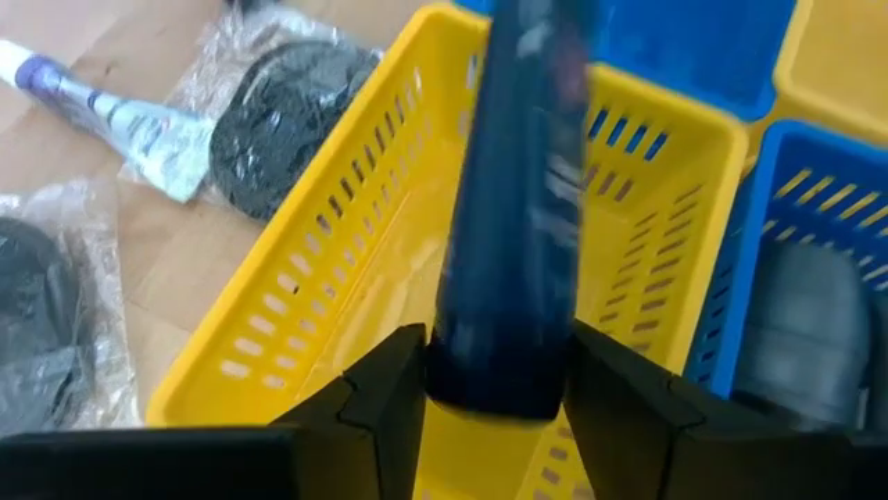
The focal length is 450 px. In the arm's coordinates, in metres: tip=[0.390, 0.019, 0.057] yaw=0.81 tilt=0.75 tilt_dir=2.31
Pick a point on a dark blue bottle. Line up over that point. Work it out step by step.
Dark blue bottle: at (507, 235)
Going straight down, the gripper lands at: (489, 332)
Error right in the picture ~ -0.002 m
Error up in the picture ~ 0.009 m
Picture right, in the arm's axes = (cos(yaw), sin(yaw)) = (cos(0.81), sin(0.81)) = (0.689, 0.724)
Picture up, in the arm's axes = (-sin(yaw), cos(yaw)) = (-0.724, 0.689)
Move = error right * picture right + error up * picture up = -0.002 * (0.689, 0.724) + 0.009 * (-0.724, 0.689) = (-0.008, 0.005) m
Goal = tip + move = (0.390, 0.019) + (-0.008, 0.005) = (0.382, 0.024) m
Distance to move = sqrt((-0.008)**2 + 0.005**2) = 0.009 m
Lined up before the move (within 0.02 m)? 0.009 < 0.02, so yes
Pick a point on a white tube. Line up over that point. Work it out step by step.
White tube: at (97, 111)
Going straight down, the gripper lands at: (489, 332)
Error right in the picture ~ -0.146 m
Error up in the picture ~ 0.093 m
Picture right, in the arm's axes = (cos(yaw), sin(yaw)) = (cos(0.81), sin(0.81)) = (0.689, 0.724)
Picture up, in the arm's axes = (-sin(yaw), cos(yaw)) = (-0.724, 0.689)
Move = error right * picture right + error up * picture up = -0.146 * (0.689, 0.724) + 0.093 * (-0.724, 0.689) = (-0.168, -0.042) m
Goal = tip + move = (0.390, 0.019) + (-0.168, -0.042) = (0.222, -0.023) m
Distance to move = sqrt((-0.168)**2 + (-0.042)**2) = 0.173 m
Lined up before the move (within 0.02 m)? 0.173 >= 0.02, so no
